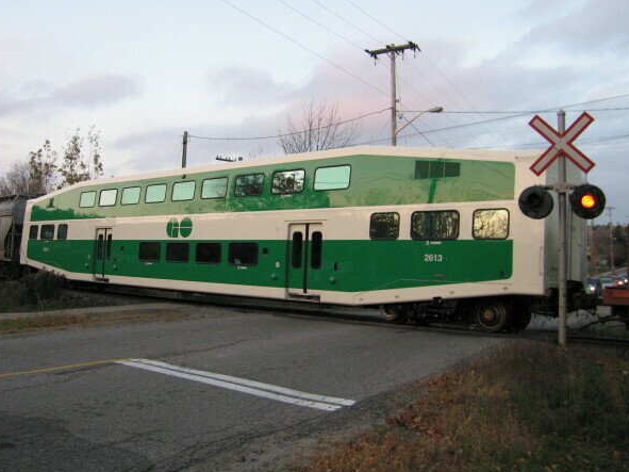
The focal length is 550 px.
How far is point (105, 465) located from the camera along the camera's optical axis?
454 centimetres

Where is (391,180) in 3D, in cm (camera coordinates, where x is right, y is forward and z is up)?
(192, 1394, 140)

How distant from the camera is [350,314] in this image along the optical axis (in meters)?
18.3

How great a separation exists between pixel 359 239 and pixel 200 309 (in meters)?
5.98

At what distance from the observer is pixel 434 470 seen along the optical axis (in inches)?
170

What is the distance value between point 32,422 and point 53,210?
20.9 metres

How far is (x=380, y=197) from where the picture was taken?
14.0m

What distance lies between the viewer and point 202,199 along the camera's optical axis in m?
18.1

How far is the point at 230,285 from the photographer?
1706 centimetres

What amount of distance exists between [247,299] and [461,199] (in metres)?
12.7

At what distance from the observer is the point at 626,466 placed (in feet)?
14.3

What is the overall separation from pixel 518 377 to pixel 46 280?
17.1 metres

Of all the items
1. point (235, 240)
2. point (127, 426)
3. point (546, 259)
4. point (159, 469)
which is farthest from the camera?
point (235, 240)

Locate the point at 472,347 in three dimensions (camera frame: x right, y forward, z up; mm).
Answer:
(2975, 10609, -2109)

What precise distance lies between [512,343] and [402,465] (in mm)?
5791

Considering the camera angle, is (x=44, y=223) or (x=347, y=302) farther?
(x=44, y=223)

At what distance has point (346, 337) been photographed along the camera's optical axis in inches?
466

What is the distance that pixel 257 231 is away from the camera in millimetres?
16405

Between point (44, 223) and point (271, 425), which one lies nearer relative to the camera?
point (271, 425)

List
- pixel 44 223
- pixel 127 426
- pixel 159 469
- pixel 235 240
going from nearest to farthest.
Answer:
pixel 159 469 < pixel 127 426 < pixel 235 240 < pixel 44 223

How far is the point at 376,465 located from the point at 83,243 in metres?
20.7

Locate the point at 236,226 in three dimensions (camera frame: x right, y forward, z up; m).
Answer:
(-2.40, 16.99, 0.30)

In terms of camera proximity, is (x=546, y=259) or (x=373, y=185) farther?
(x=373, y=185)
